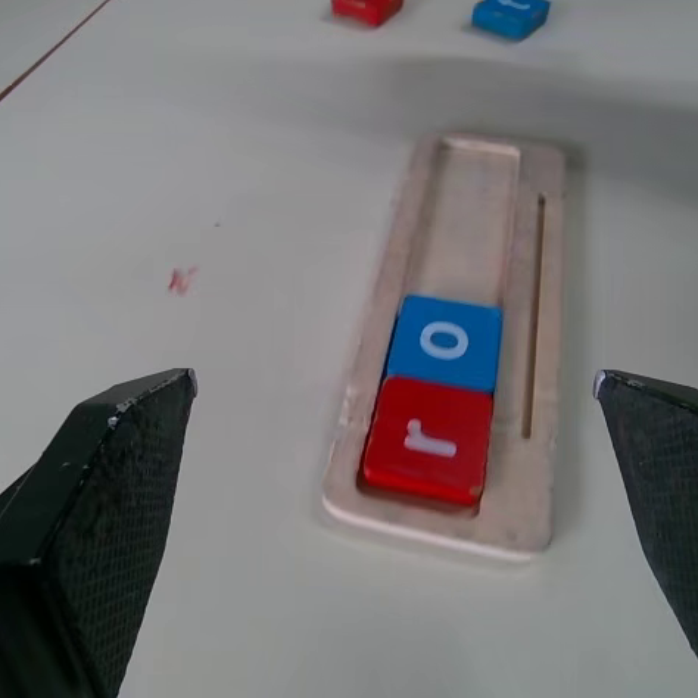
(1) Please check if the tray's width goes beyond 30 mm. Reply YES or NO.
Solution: YES
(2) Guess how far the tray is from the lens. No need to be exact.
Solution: 155 mm
